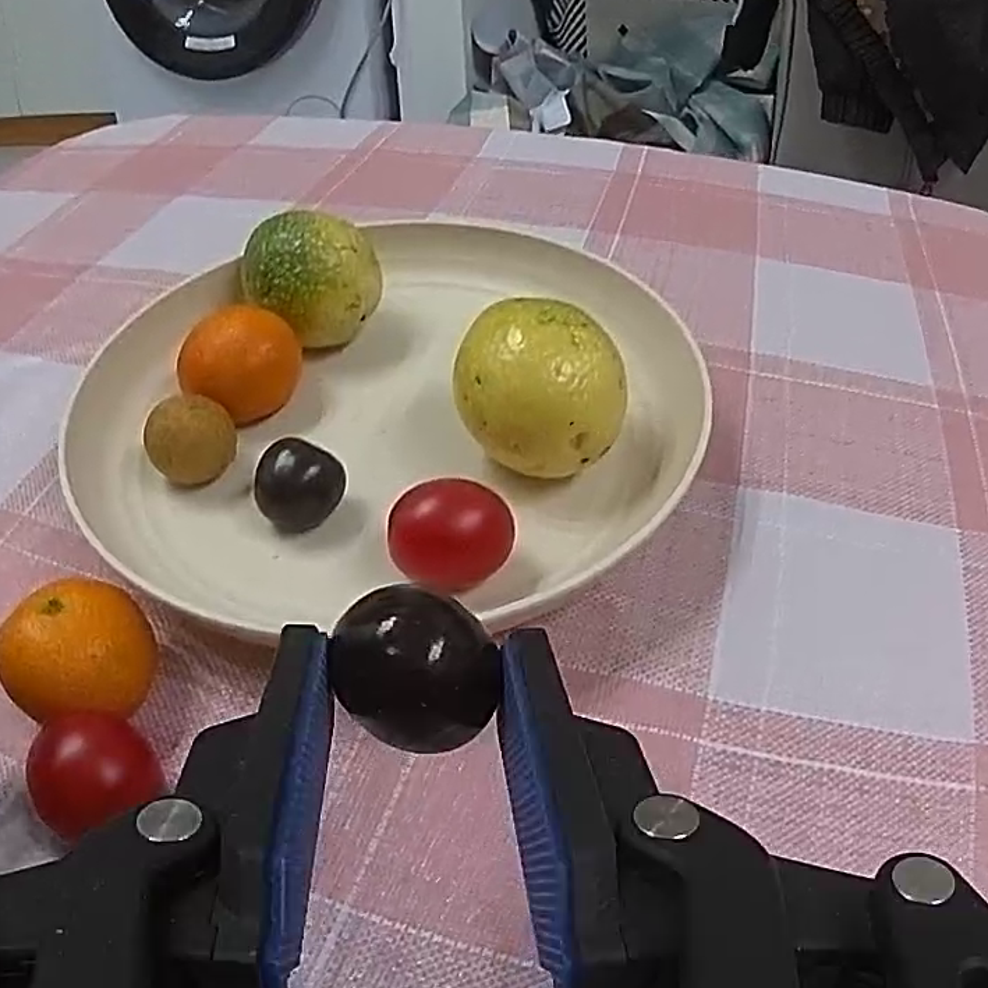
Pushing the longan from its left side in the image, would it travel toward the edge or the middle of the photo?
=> the middle
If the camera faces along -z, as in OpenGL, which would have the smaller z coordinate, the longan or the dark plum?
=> the longan
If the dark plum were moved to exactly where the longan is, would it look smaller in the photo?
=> yes
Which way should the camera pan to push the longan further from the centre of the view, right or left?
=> right
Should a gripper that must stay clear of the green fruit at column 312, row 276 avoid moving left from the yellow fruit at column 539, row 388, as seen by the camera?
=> yes
